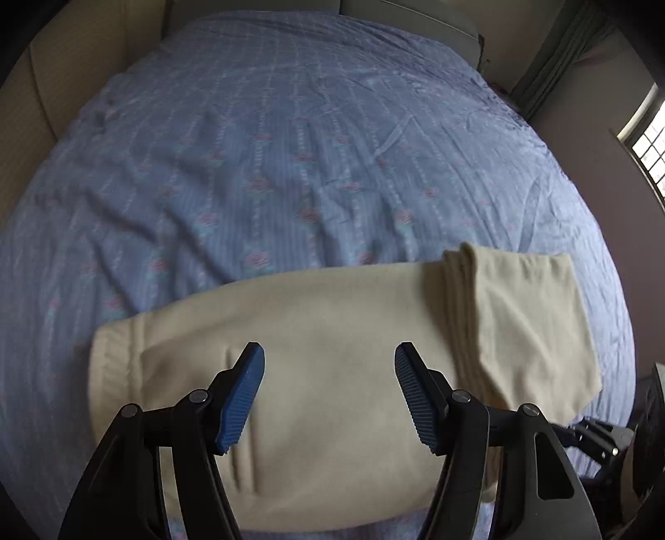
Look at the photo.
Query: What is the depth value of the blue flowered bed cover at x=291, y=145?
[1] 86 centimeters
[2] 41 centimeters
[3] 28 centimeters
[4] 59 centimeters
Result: 3
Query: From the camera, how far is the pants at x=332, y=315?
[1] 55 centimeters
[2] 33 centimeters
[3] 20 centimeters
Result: 3
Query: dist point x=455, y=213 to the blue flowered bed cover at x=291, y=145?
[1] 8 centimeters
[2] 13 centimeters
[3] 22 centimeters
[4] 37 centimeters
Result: 3
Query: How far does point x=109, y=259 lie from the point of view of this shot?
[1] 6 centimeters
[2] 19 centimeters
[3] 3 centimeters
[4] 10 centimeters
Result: 2
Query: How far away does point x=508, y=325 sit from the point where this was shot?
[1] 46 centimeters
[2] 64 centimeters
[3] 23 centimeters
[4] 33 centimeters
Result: 3
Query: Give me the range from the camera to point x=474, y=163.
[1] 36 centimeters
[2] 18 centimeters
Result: 1
